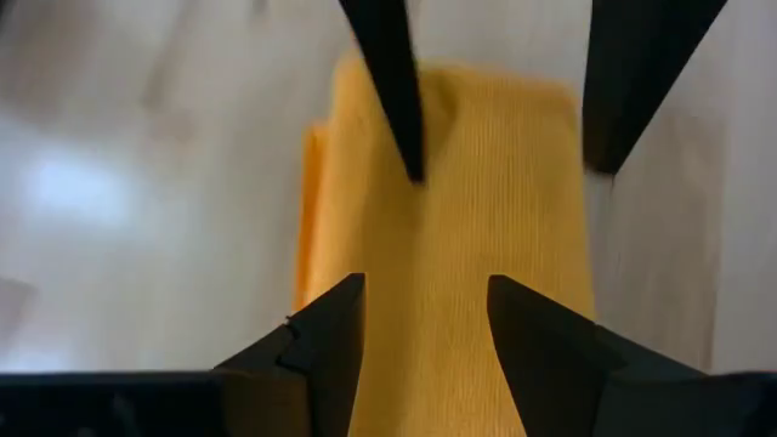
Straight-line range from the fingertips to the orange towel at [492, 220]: 4.0 centimeters.
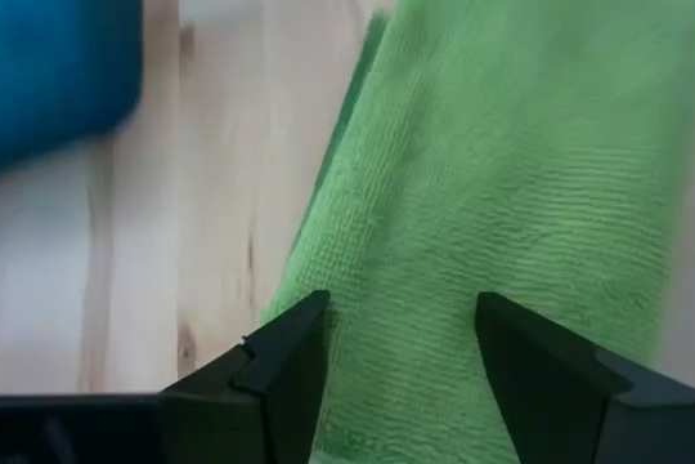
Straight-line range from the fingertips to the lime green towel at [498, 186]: 4.4 centimeters.
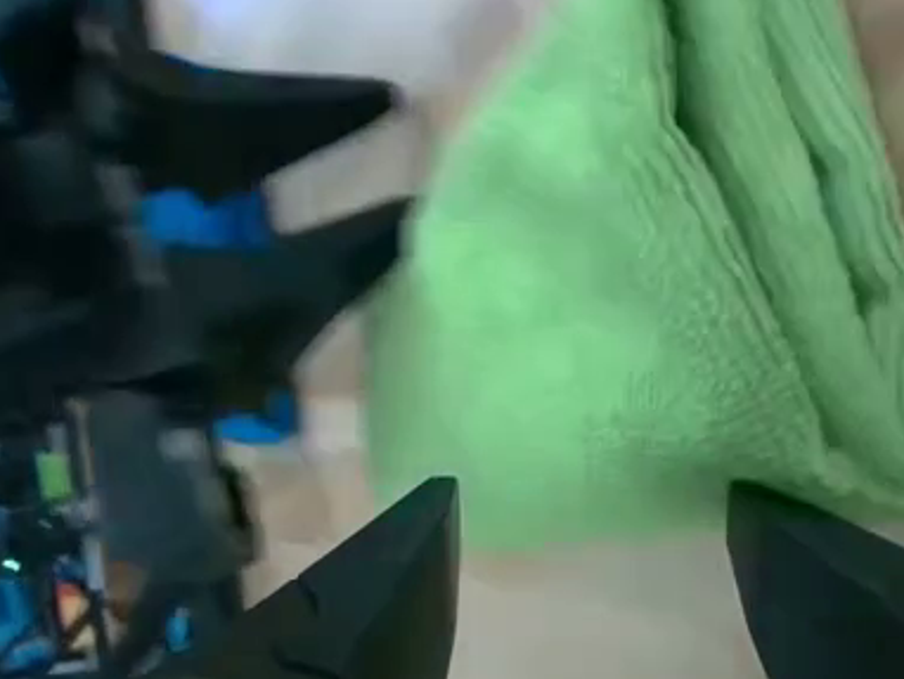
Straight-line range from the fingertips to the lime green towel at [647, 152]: 5.5 centimeters.
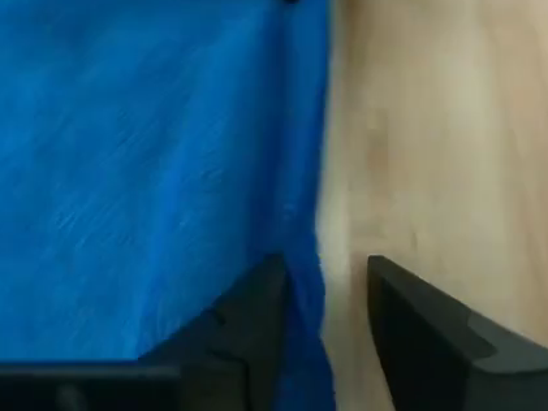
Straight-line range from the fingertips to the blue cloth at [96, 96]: 8.6 centimeters.
